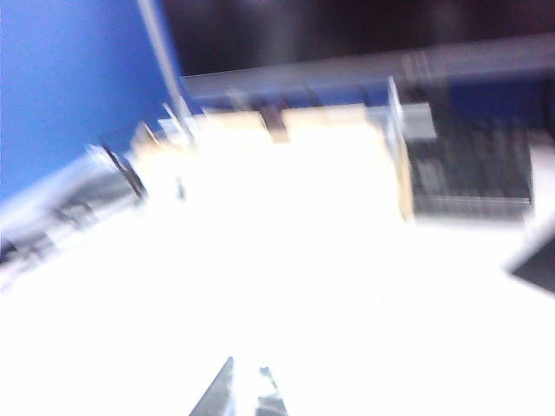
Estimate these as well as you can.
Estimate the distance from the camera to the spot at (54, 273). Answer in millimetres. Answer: around 470 millimetres
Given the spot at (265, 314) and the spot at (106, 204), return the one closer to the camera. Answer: the spot at (265, 314)
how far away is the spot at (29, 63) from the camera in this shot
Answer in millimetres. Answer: around 560 millimetres
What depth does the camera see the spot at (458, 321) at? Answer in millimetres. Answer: around 300 millimetres
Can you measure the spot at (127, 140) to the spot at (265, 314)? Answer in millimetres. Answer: around 518 millimetres
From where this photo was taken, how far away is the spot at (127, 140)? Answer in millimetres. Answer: around 731 millimetres
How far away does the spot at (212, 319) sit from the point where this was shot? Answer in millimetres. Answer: around 354 millimetres
